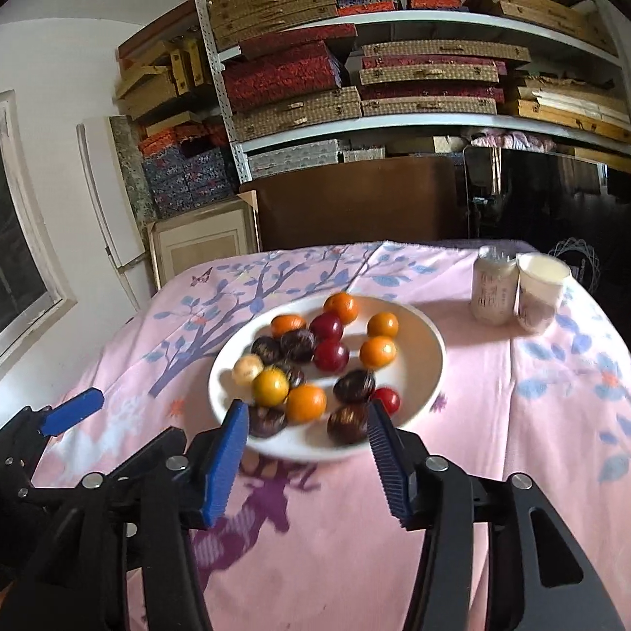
Question: Suppose the image is cut in two down the middle and only the right piece is saved. Is the part of the white plate at pixel x=416, y=371 in the saved piece?
Answer: yes

Question: Is the strip of image to the left of the white plate at pixel x=416, y=371 wider than the strip to its right?
Answer: yes

